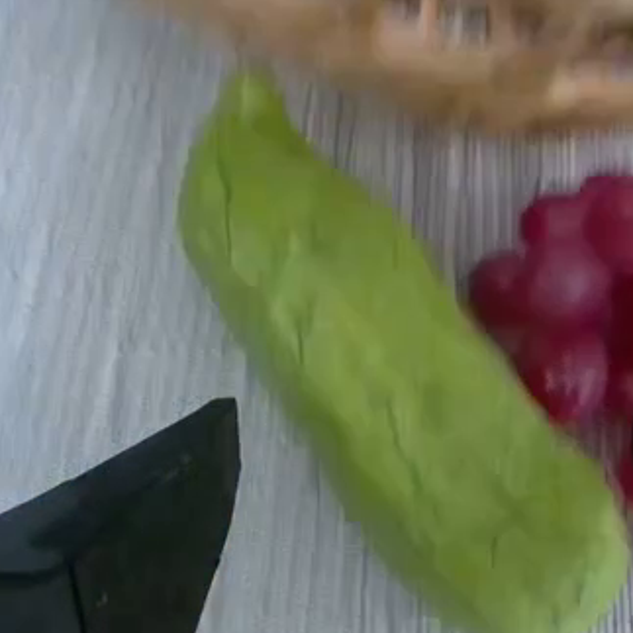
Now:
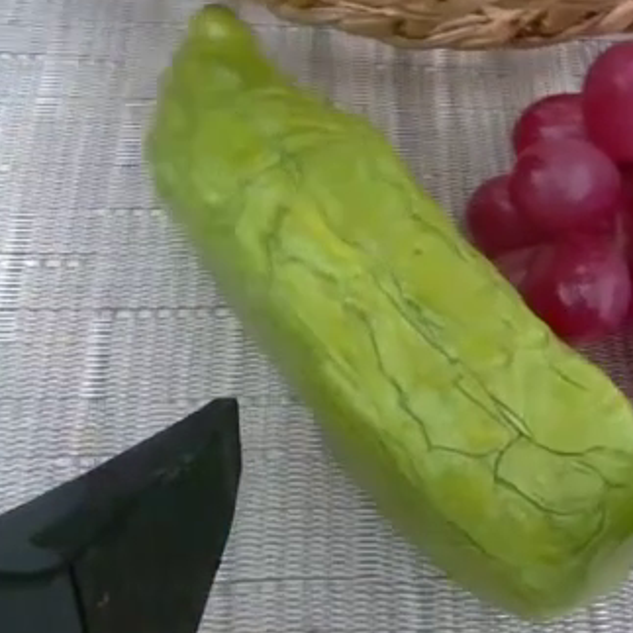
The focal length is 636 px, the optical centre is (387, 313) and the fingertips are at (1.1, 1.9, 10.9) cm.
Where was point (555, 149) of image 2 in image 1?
[557, 253]
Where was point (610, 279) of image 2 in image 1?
[591, 371]
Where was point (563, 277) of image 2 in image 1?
[551, 366]
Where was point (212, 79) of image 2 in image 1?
[246, 148]
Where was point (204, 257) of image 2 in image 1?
[221, 301]
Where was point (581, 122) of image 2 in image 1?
[581, 226]
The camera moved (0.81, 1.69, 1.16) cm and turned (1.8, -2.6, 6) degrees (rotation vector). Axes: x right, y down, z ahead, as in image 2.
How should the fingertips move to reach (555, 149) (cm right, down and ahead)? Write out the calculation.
Match in image 1: (557, 253)
Lens distortion: small
With the camera's turn undone = (557, 253) rotated by (-1.8, 2.6, -6) degrees = (581, 253)
Parallax in y = 253 - 149 = 104 px
Pixels from centre = 253 - 313 = -60 px
Depth = (focal length * move down - pixels from centre * move ahead) / parallax = (636 * 1.69 - (-60) * 1.16) / 104 = (1074.84 - (-69.6)) / 104 = 1144.44 / 104 = 11.0 cm
Right of the camera = (x - centre x) * depth / focal length = (555 - 387) * 11.0 / 636 = 2.9 cm
Down from the camera = (y - centre y) * depth / focal length = (149 - 313) * 11.0 / 636 = -2.8 cm
Offset = (right, down, depth) - fingertips = (2.9, -2.8, 11.0) - (1.1, 1.9, 10.9) = (1.8, -4.7, 0.1) cm
Would closing now pinch that exact spot? no
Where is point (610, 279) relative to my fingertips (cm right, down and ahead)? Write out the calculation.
Match in image 1: (591, 371)
Lens distortion: small
With the camera's turn undone = (591, 371) rotated by (-1.8, 2.6, -6) degrees = (630, 369)
Parallax in y = 369 - 279 = 90 px
Pixels from centre = 369 - 313 = 56 px
Depth = (focal length * move down - pixels from centre * move ahead) / parallax = (636 * 1.69 - 56 * 1.16) / 90 = (1074.84 - 64.96) / 90 = 1009.88 / 90 = 11.2 cm
Right of the camera = (x - centre x) * depth / focal length = (610 - 387) * 11.2 / 636 = 3.9 cm
Down from the camera = (y - centre y) * depth / focal length = (279 - 313) * 11.2 / 636 = -0.6 cm
Offset = (right, down, depth) - fingertips = (3.9, -0.6, 11.2) - (1.1, 1.9, 10.9) = (2.8, -2.5, 0.3) cm
Would closing now pinch that exact spot? no
